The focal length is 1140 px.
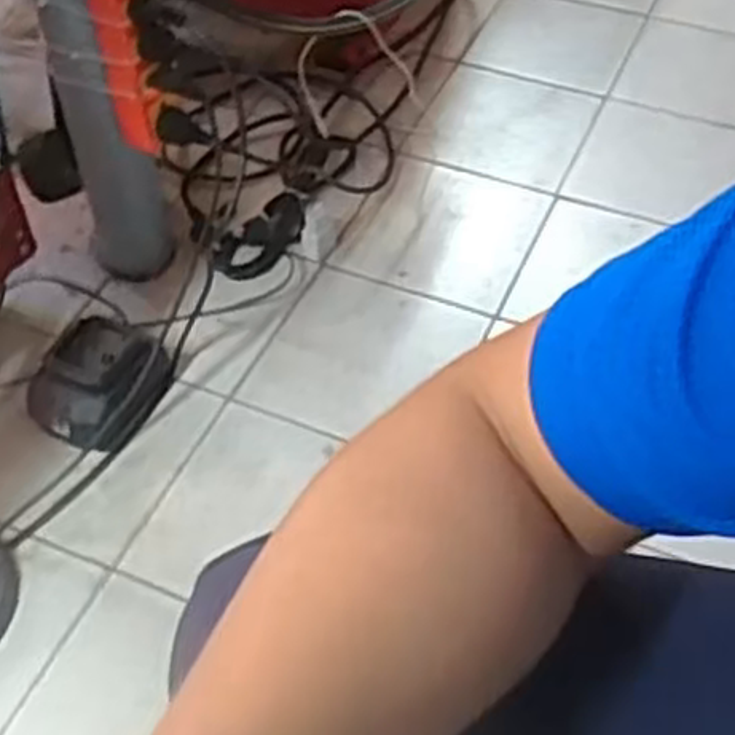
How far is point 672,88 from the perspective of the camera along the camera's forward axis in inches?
52.08

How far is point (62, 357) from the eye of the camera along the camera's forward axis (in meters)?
1.056

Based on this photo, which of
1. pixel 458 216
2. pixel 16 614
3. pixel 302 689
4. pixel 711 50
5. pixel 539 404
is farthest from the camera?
pixel 711 50

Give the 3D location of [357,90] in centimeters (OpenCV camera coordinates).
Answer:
(-1.2, -34.0, 138.1)

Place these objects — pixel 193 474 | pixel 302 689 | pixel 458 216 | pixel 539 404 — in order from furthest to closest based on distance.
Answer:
pixel 458 216, pixel 193 474, pixel 539 404, pixel 302 689

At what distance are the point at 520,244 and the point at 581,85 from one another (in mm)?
274

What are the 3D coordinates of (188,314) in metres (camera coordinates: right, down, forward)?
(-0.179, -0.054, 1.152)

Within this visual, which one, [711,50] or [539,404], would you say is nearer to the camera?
[539,404]

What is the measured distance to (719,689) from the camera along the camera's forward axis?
1.391ft

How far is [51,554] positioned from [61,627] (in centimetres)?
7.5

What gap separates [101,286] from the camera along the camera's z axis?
1180 mm

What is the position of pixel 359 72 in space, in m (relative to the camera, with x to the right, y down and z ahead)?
(-0.010, -0.364, 1.388)

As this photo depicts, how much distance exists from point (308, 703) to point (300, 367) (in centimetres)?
81.9

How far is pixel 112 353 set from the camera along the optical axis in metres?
1.063

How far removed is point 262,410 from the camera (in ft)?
3.561

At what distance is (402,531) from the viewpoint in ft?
1.159

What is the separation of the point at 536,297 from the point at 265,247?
0.290 meters

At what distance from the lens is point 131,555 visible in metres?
1.007

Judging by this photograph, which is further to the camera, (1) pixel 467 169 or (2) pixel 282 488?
(1) pixel 467 169

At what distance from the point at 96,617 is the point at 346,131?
65.2cm

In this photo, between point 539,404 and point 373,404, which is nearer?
point 539,404

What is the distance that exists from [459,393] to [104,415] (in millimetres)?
711

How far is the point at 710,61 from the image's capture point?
134.8 cm
